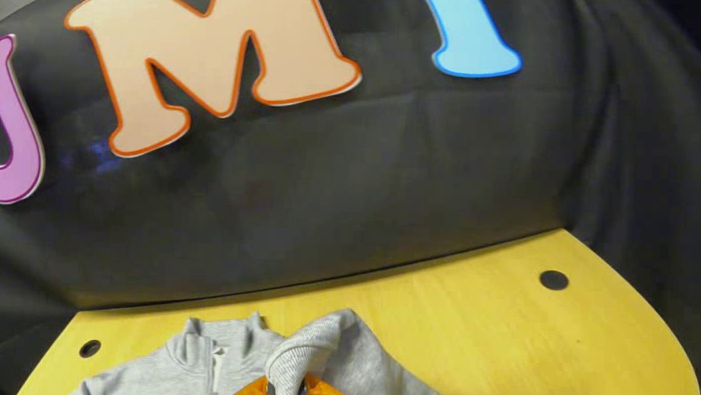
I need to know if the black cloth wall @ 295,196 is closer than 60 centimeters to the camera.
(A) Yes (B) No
A
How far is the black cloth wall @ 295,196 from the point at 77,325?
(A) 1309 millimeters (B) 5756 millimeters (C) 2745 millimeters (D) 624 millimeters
D
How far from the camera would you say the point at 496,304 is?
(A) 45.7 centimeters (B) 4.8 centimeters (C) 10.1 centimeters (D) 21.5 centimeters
A
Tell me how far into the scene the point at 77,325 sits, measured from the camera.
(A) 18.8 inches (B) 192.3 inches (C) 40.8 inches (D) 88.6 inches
A
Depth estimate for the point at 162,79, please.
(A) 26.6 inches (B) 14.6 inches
B
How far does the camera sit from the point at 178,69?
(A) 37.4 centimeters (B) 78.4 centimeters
A
